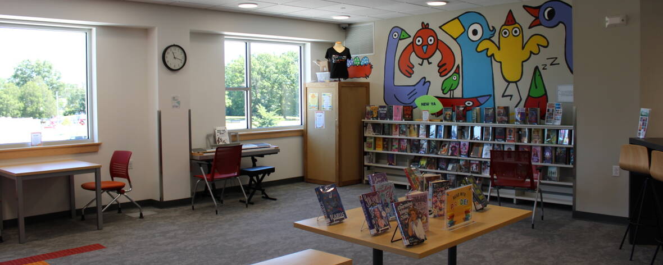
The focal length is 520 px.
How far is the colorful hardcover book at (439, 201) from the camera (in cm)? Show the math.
Endpoints: (439, 180), (435, 217)
Real size ~ 25.0 cm
Apparent size = sqrt((439 - 435)**2 + (217 - 180)**2) = 37 px
Distance from the camera = focal length * real size / apparent size = 520 * 25.0 / 37 = 351.4 cm
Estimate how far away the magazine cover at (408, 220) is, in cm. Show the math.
Endpoints: (404, 200), (415, 245)
Real size ~ 25.3 cm
Apparent size = sqrt((415 - 404)**2 + (245 - 200)**2) = 46 px
Distance from the camera = focal length * real size / apparent size = 520 * 25.3 / 46 = 286.0 cm
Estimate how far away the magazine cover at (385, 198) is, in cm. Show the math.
Endpoints: (375, 183), (395, 219)
Real size ~ 25.1 cm
Apparent size = sqrt((395 - 375)**2 + (219 - 183)**2) = 41 px
Distance from the camera = focal length * real size / apparent size = 520 * 25.1 / 41 = 318.3 cm
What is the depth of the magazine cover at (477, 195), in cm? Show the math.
Endpoints: (466, 176), (484, 209)
Real size ~ 26.4 cm
Apparent size = sqrt((484 - 466)**2 + (209 - 176)**2) = 38 px
Distance from the camera = focal length * real size / apparent size = 520 * 26.4 / 38 = 361.3 cm
